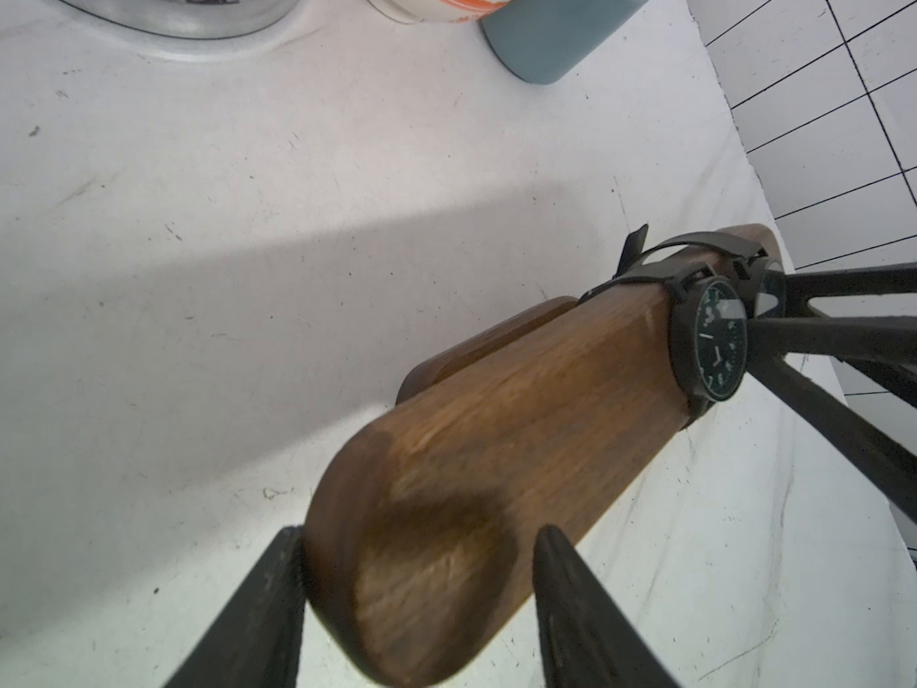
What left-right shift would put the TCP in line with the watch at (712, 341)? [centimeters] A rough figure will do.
right by 10
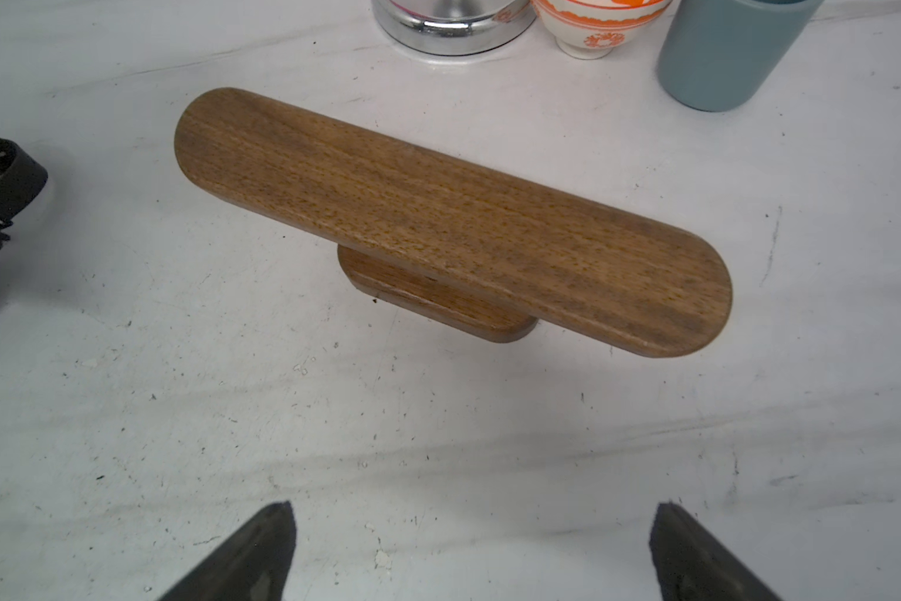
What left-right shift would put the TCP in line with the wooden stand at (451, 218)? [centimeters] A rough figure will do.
left by 1
